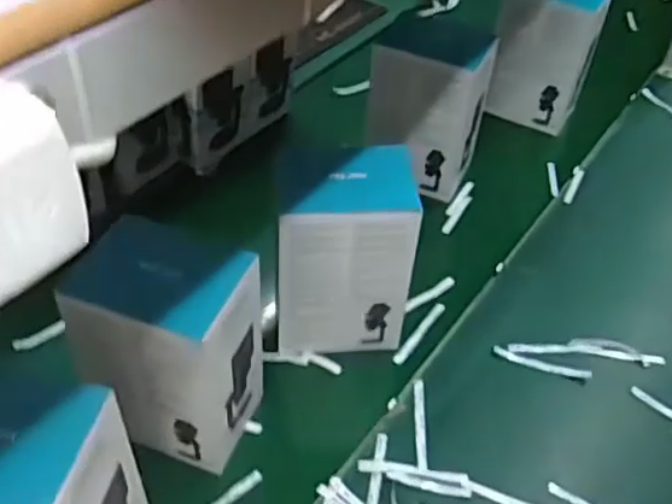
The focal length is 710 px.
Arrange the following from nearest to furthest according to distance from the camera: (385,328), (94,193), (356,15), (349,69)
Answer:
(385,328)
(94,193)
(349,69)
(356,15)

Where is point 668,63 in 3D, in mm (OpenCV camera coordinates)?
(654, -371, 1404)

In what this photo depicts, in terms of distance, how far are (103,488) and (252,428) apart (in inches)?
9.71

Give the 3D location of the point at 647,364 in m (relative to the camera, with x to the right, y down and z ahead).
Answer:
(0.382, 0.138, 0.877)

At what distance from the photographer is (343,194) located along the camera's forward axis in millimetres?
760

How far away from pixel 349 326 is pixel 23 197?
67.4 centimetres

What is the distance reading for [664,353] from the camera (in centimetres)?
91.1

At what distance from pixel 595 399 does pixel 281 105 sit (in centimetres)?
70.2

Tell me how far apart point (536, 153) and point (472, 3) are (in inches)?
20.84

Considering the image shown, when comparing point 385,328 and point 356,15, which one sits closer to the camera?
point 385,328

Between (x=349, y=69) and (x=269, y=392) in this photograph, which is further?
(x=349, y=69)

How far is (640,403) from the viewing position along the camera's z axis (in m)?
0.851

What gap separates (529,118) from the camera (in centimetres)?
122.7

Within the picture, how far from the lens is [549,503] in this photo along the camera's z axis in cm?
76.8

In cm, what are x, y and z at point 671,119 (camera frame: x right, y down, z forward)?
(61.0, -24.0, 130.0)

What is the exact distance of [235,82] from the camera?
3.530 ft

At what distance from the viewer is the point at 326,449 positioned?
2.716ft

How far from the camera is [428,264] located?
105.2 cm

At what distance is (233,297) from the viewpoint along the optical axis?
0.645 m

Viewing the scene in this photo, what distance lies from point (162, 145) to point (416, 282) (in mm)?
431

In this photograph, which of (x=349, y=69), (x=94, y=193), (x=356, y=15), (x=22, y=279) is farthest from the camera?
(x=356, y=15)

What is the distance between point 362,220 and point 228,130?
0.457 metres

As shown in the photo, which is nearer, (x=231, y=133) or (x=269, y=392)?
(x=269, y=392)
